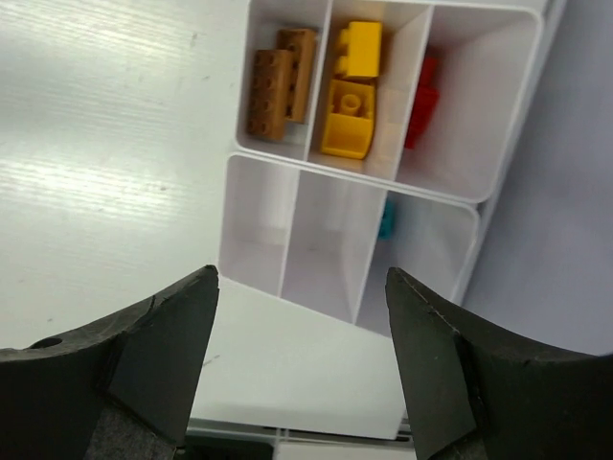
Operator: What's the distance from my viewpoint to the spot at pixel 109,80 (inches)? Leave out the unit.
Robot: 11.5
Operator: How far from the camera would you say the spot at pixel 269,309 is (inches)? Leave out the unit.
Robot: 14.5
Operator: Does the spot at pixel 505,132 sit beyond the 20 inches mark from the camera?
Robot: nope
Operator: Give the 3D distance separating the spot at pixel 516,176 and the spot at pixel 269,309. Use inches. Leave out the unit.
Robot: 10.7
Operator: Which one is more in the foreground, the spot at pixel 506,163 or the spot at pixel 144,139?
Robot: spot at pixel 144,139
Operator: How far away does the spot at pixel 516,176 sit from the point where this was shot (inches)? Leave out the unit.
Robot: 14.1
Operator: How far into the scene is the spot at pixel 153,289, counting from the camera (inches)? Leave out the unit.
Robot: 13.9
